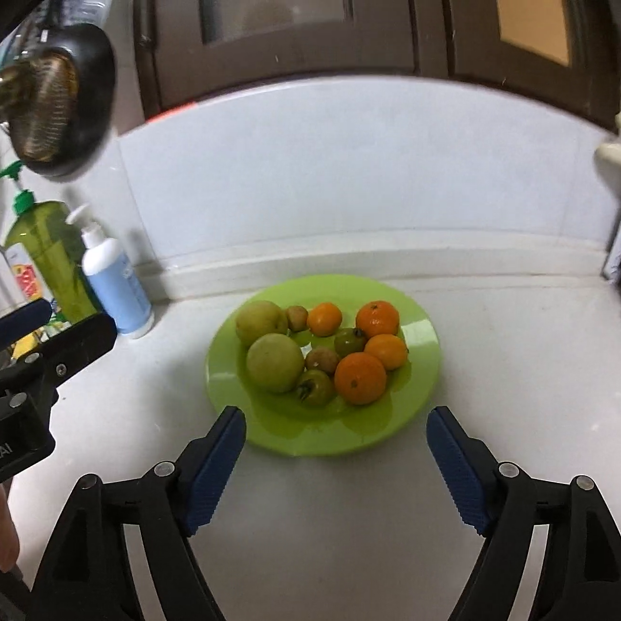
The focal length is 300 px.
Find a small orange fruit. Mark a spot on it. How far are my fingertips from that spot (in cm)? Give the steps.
Where the fingertips would meet: at (338, 409), depth ≈ 12.9 cm
Small orange fruit: at (359, 374), depth ≈ 21.9 cm
Ahead = object depth - fingertip depth = 21.9 - 12.9 = 9.0 cm
Right of the fingertips ≈ 1.7 cm
Down from the fingertips ≈ -0.2 cm
Distance = sqrt(ahead^2 + right^2 + down^2) = sqrt(9.0^2 + 1.7^2 + (-0.2)^2) = 9.2 cm
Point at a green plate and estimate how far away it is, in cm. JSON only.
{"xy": [283, 425], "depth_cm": 21.9}
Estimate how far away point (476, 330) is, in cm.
29.6
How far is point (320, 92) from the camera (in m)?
0.23
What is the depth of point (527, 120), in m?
0.23
